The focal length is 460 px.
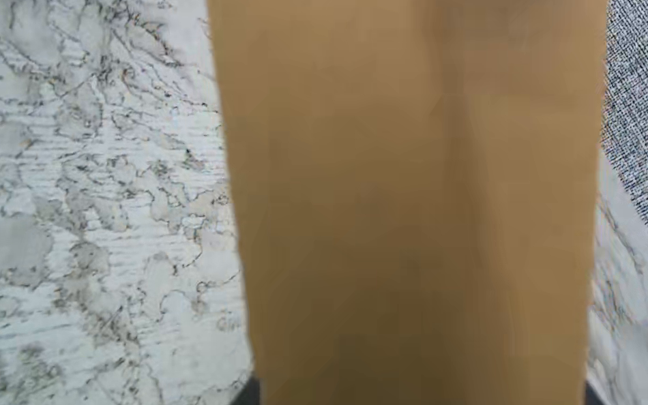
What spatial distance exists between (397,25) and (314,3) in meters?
0.011

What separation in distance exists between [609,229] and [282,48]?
47.2 cm

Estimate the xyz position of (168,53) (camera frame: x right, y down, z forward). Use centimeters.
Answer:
(-8.6, -8.2, 27.8)

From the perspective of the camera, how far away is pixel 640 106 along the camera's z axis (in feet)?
1.617

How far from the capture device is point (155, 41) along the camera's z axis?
27.8cm

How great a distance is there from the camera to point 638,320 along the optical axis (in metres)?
0.382

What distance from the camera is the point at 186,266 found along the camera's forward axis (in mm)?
236

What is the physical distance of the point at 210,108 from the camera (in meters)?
0.276

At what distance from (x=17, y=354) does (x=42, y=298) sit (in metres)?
0.018

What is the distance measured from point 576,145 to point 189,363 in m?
0.199

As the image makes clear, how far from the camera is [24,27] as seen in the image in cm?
24.9

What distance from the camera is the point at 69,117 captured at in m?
0.241

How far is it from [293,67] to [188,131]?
0.709 ft

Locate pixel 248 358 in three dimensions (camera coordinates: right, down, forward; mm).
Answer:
(-30, 62, 232)

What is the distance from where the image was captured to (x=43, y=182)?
22.5 cm

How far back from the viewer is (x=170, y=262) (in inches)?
9.21

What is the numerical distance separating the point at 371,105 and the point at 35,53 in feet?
0.789

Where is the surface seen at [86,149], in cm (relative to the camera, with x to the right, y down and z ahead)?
(-10.4, -2.5, 23.8)
